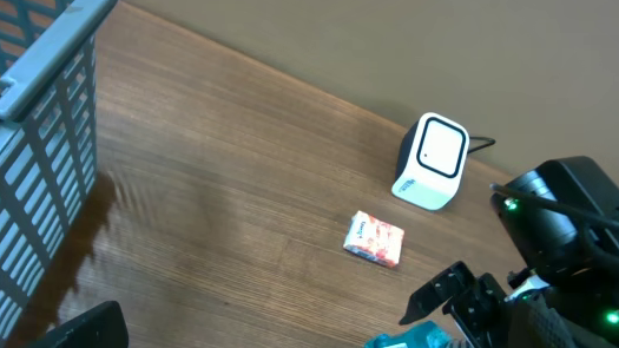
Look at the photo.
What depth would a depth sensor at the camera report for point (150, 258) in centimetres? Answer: About 43.8 centimetres
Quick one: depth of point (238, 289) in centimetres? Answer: About 45.1 centimetres
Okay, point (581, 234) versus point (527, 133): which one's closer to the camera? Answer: Point (581, 234)
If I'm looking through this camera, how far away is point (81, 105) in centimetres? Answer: About 30.8 centimetres
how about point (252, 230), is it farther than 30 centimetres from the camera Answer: Yes
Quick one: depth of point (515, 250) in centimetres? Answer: About 61.8 centimetres
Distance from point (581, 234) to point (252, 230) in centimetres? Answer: About 36.2 centimetres
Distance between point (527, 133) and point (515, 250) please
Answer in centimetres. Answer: About 19.9 centimetres
